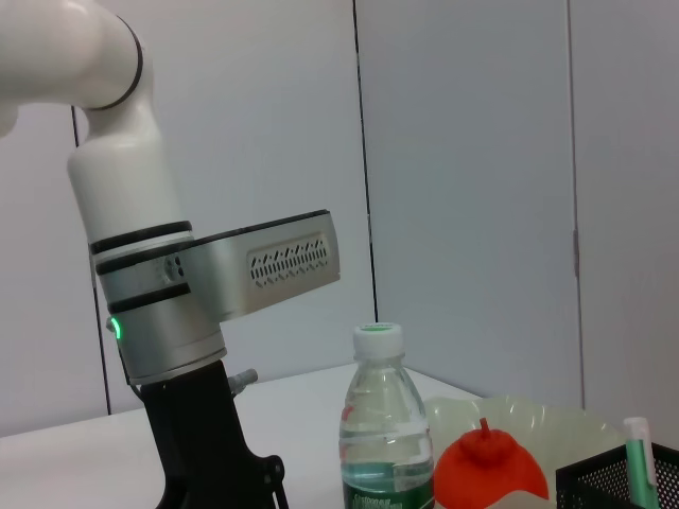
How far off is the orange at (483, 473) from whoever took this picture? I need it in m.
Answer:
0.481 m, roughly.
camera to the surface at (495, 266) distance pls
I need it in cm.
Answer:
Roughly 75.8 cm from the viewpoint.
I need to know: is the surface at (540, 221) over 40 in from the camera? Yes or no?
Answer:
No
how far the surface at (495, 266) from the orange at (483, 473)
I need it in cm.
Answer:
approx 32.3 cm
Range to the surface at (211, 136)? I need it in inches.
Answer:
34.8 in or so.
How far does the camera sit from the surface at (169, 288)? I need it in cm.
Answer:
Somewhere near 35.7 cm.
